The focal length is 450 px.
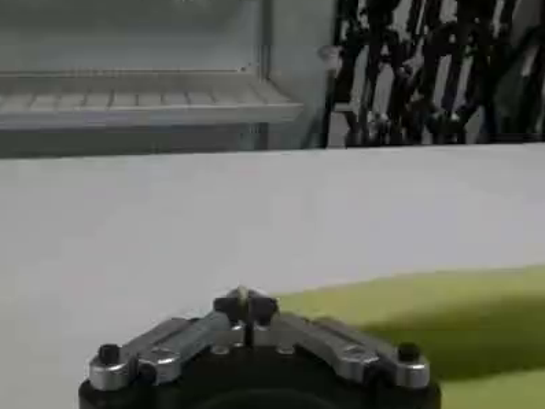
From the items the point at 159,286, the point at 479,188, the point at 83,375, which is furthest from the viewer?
the point at 479,188

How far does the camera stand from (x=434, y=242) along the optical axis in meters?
0.396

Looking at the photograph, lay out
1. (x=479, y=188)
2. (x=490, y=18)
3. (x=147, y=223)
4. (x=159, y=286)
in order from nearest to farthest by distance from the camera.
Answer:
(x=159, y=286), (x=147, y=223), (x=479, y=188), (x=490, y=18)

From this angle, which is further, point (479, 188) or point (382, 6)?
point (382, 6)

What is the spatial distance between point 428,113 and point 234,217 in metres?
1.024

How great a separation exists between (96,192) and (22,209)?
0.227 ft

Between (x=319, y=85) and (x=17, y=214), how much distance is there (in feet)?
2.287

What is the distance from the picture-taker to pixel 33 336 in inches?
9.84

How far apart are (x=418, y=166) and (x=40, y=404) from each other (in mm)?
469

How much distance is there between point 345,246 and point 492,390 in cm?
14.8

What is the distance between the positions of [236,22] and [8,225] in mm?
1060

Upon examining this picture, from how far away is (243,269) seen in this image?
33.4 cm

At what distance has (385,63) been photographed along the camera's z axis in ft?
3.737

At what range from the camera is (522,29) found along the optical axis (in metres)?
1.435

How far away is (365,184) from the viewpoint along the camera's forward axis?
0.493 meters

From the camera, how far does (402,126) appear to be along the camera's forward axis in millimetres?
1263

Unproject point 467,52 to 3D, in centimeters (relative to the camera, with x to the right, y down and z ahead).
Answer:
(52.8, -41.6, 129.9)

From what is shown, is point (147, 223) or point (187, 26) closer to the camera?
point (147, 223)

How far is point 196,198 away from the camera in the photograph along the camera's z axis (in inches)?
17.07

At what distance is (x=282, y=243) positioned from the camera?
37.1 cm

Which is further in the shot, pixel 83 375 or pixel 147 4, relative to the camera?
pixel 147 4

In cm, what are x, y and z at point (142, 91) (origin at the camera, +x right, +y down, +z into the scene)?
(-31.6, -27.4, 105.8)

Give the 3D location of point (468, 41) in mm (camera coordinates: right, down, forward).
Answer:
(522, -439, 1275)
